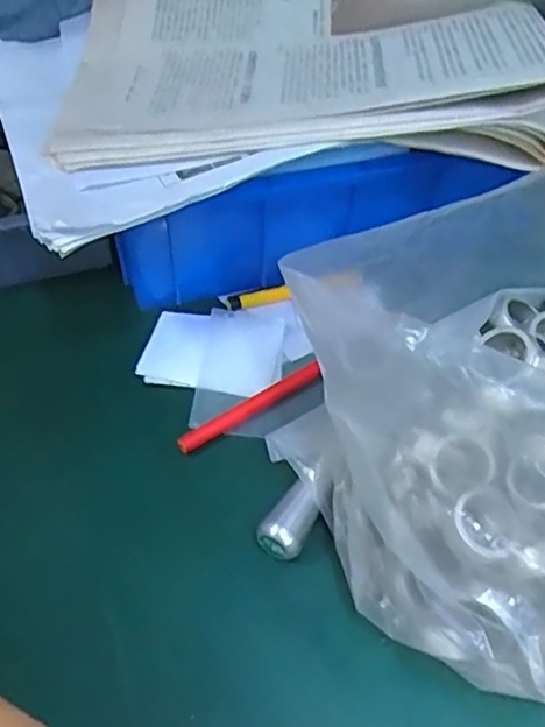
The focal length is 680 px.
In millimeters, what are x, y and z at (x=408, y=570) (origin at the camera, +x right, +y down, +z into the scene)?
(52, 79, 260)

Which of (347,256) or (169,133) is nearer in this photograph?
(347,256)

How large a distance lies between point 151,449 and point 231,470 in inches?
1.73

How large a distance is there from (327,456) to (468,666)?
10.9 centimetres

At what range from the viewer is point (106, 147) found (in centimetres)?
35.8

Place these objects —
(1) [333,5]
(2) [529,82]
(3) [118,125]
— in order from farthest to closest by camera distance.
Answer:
1. (1) [333,5]
2. (3) [118,125]
3. (2) [529,82]

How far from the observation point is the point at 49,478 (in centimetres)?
34.7

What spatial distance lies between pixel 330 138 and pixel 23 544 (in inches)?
9.91

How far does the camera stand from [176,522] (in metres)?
0.332

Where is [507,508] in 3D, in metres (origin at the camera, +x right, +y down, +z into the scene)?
(0.086, 0.053, 0.250)

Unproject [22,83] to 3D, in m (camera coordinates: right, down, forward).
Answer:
(-0.154, -0.173, 0.415)

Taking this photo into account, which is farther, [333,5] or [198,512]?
[333,5]

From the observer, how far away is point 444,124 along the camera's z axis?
346 millimetres

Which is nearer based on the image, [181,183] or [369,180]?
[181,183]

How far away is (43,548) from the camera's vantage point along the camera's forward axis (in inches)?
12.74

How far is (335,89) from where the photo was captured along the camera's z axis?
0.367 m

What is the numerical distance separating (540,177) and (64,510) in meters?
0.262

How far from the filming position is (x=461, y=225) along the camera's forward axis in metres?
0.278

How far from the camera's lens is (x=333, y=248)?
0.274 metres

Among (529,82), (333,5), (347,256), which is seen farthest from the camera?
(333,5)

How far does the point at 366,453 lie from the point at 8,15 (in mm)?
370

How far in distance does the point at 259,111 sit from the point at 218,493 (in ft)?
0.670

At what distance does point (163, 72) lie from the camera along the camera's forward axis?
0.402 meters
